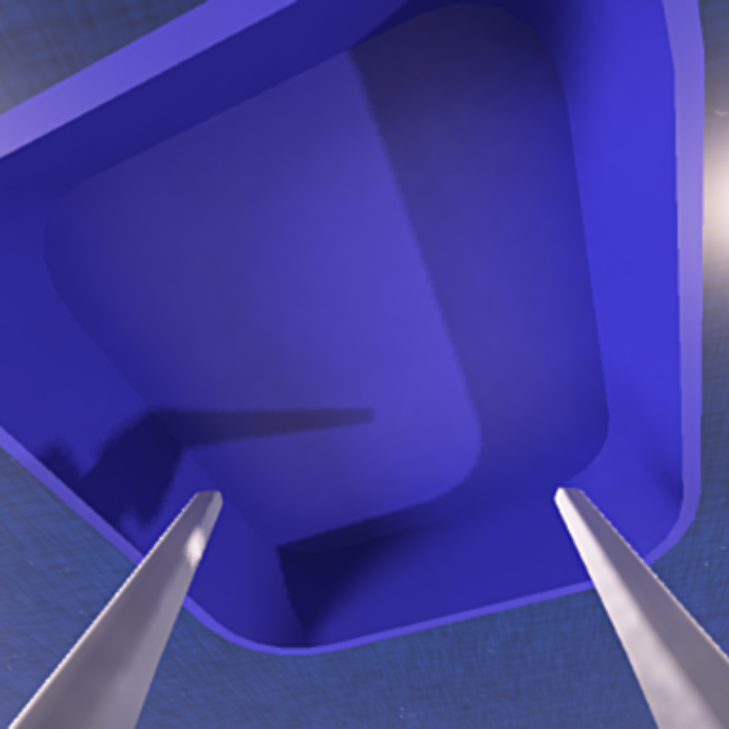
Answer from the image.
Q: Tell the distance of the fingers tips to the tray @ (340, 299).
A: Approx. 7.2 cm.
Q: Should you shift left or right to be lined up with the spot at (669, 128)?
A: Right.
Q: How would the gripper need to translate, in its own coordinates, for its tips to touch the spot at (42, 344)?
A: 11.6 cm left / 4.1 cm up / 3.1 cm forward.
